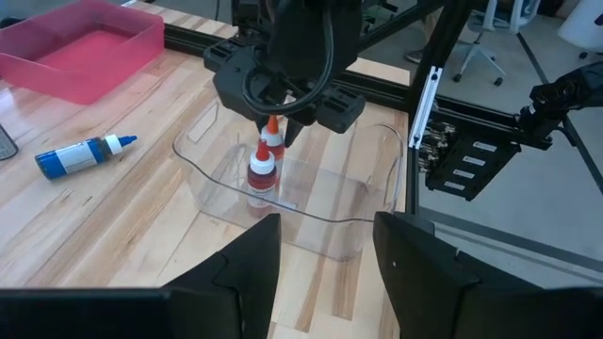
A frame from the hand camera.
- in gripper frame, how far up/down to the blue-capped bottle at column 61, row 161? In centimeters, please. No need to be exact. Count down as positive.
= 6
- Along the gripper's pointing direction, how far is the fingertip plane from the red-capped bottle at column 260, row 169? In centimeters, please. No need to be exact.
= 23
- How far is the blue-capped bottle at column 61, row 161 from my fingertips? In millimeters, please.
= 431
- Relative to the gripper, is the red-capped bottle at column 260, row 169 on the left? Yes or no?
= yes
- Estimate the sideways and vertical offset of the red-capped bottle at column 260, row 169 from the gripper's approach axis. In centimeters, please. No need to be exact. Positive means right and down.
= -6, 6
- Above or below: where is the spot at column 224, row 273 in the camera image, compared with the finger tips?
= below
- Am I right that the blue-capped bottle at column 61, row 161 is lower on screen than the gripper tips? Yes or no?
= no
